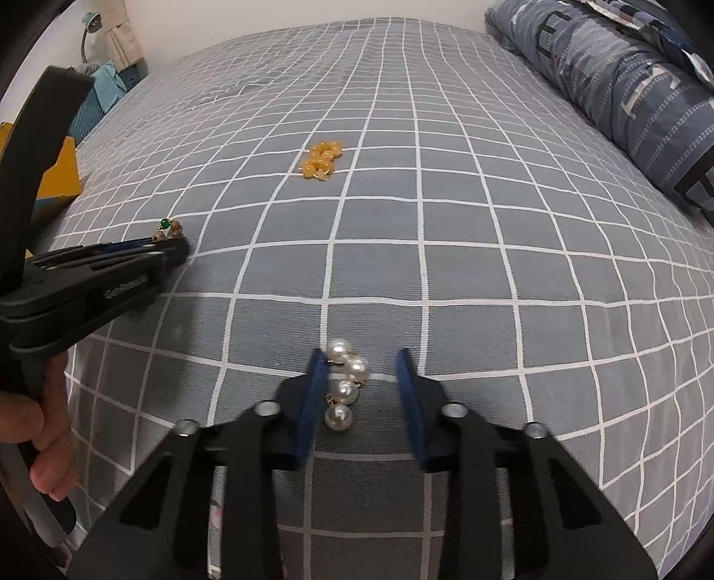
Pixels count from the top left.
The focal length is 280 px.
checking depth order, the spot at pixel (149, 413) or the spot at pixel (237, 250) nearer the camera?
It looks like the spot at pixel (149, 413) is nearer.
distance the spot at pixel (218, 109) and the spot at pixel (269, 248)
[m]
0.363 m
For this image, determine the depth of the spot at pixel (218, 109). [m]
That's 0.324 m.
